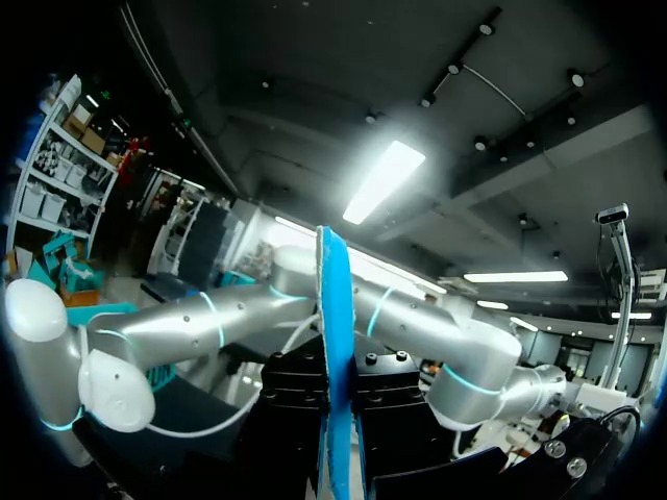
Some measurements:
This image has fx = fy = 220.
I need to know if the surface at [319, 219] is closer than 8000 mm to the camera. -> Yep.
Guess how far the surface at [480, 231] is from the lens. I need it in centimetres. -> Maybe 306.4 cm.
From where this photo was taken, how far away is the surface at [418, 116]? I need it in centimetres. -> Looks like 186.9 cm.
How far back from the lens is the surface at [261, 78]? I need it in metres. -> Roughly 2.030 m.
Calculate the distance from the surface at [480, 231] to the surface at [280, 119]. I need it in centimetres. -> Estimated: 356.5 cm.
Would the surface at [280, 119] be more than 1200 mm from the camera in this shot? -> Yep.
